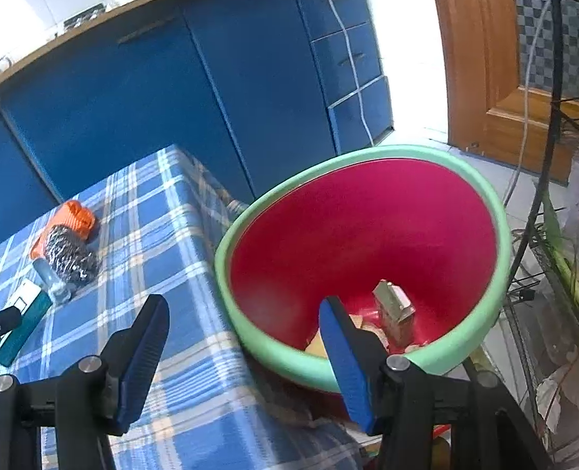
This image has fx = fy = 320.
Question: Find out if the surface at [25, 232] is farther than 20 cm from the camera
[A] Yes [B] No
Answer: A

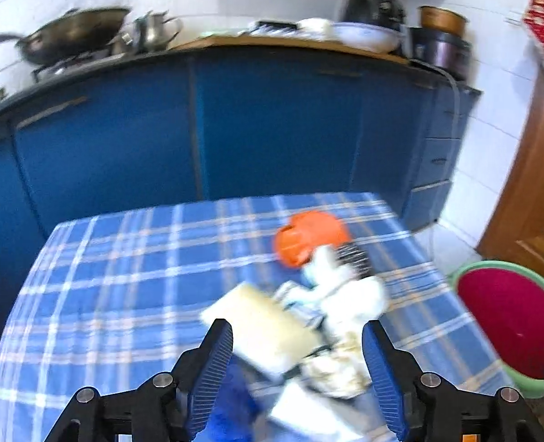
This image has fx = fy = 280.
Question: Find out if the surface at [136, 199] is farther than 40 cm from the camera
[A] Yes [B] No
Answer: A

